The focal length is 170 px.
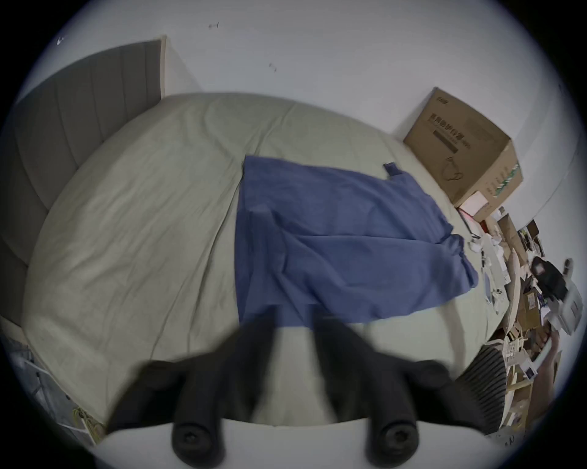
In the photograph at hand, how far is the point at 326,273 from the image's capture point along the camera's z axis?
227 millimetres

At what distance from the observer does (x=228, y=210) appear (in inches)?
10.00

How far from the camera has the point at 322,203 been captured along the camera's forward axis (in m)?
0.306

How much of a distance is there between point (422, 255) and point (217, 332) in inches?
14.91

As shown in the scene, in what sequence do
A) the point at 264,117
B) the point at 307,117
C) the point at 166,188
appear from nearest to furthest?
the point at 166,188
the point at 264,117
the point at 307,117

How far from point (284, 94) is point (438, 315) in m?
1.062

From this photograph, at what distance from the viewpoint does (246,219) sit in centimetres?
25.0

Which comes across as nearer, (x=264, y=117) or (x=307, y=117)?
(x=264, y=117)

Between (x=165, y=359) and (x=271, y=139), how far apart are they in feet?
1.608

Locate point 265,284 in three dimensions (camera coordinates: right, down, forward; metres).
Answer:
(-0.035, 0.061, 0.207)

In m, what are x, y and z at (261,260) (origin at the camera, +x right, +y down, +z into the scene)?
(-0.042, 0.033, 0.221)

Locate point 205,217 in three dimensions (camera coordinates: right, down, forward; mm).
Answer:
(-131, -27, 237)

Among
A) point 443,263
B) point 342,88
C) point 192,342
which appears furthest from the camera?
point 342,88

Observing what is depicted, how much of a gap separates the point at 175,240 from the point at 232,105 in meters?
0.603

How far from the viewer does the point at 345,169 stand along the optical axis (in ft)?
1.362

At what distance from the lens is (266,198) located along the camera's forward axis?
0.281 meters

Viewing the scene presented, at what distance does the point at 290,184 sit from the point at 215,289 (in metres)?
0.217

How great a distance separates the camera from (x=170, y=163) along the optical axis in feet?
0.919

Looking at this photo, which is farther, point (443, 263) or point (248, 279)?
point (443, 263)

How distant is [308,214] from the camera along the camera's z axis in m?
0.283

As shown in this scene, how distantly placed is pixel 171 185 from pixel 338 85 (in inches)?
36.55

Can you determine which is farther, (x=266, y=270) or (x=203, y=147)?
(x=203, y=147)

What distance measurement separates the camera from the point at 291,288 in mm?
210
